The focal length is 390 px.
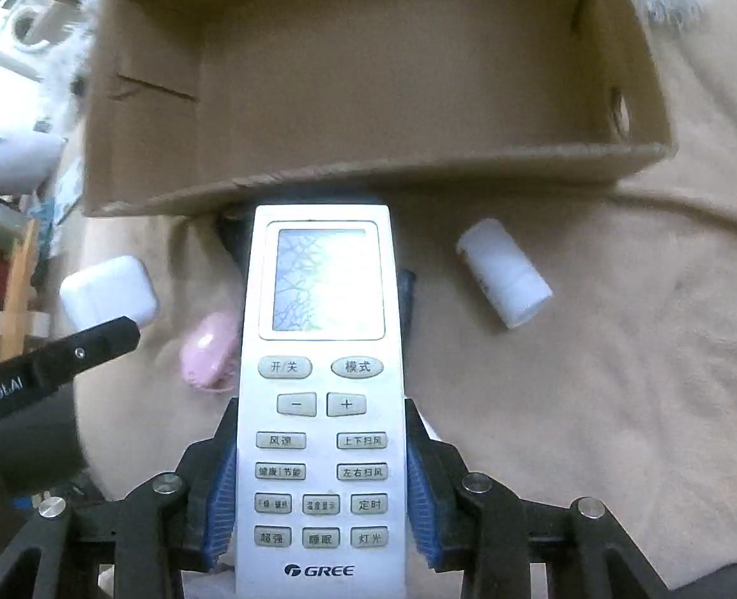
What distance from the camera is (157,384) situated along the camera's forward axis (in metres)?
0.243

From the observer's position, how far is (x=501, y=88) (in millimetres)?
190

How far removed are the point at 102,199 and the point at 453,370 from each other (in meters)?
0.209

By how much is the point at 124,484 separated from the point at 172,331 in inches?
5.41

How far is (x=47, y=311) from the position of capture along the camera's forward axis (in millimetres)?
1163

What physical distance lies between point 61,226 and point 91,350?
1.606 m

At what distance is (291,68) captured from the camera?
9.17 inches

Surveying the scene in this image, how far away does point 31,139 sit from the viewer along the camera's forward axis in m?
1.261

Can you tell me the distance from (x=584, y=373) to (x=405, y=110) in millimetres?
169

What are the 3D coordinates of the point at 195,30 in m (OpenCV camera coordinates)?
(-0.129, -0.216, 0.236)

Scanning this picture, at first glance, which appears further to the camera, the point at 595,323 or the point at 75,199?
the point at 75,199

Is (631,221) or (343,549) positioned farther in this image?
(631,221)

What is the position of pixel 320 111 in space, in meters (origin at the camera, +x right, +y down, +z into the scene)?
(-0.028, -0.120, 0.229)

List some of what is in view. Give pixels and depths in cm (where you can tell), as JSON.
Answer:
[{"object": "open cardboard box", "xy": [640, 59]}, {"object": "beige blanket", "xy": [645, 378], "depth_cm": 14.8}, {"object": "white Gree air-conditioner remote", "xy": [322, 411], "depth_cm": 9.8}, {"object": "white cylindrical bottle", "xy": [503, 273], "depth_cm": 15.9}, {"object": "small white charger-like block", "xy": [107, 293], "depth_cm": 15.0}]

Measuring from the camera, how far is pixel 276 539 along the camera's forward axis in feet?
0.272

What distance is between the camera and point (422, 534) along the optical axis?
7.5cm

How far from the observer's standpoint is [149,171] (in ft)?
0.691

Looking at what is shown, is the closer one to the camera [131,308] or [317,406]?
[317,406]
